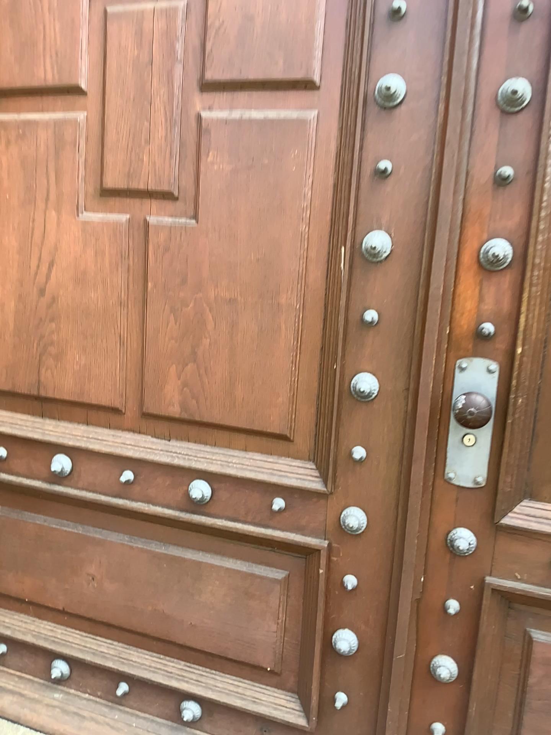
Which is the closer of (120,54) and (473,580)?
(473,580)

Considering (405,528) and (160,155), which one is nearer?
(405,528)

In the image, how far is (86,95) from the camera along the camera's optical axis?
1509 mm

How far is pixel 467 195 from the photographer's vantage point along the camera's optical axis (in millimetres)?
1249

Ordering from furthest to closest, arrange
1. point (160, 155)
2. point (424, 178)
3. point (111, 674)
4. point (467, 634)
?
point (111, 674) > point (160, 155) > point (467, 634) > point (424, 178)

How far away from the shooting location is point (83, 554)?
166cm

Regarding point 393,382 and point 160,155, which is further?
point 160,155

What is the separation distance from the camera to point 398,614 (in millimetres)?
1377

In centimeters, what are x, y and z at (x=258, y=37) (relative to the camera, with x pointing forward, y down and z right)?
(134, -71, -4)

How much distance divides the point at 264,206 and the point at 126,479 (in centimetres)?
77

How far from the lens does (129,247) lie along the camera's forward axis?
4.93 feet

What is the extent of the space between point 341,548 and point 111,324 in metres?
0.78

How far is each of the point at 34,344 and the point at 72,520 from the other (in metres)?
0.49

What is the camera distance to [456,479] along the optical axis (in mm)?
1320

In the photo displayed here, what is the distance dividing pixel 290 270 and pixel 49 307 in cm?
67

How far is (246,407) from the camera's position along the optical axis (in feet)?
4.78

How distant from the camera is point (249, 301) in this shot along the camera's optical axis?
1423 mm

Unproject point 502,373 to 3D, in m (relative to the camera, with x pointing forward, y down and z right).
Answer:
(1.26, 0.03, 0.47)

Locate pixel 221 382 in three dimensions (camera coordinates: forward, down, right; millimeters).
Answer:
(1469, 54, -128)

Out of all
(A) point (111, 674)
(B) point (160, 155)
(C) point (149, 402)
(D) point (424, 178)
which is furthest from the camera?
(A) point (111, 674)

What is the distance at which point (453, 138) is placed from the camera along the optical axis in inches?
48.9

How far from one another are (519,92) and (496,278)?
0.36 m

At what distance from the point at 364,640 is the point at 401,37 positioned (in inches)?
51.8
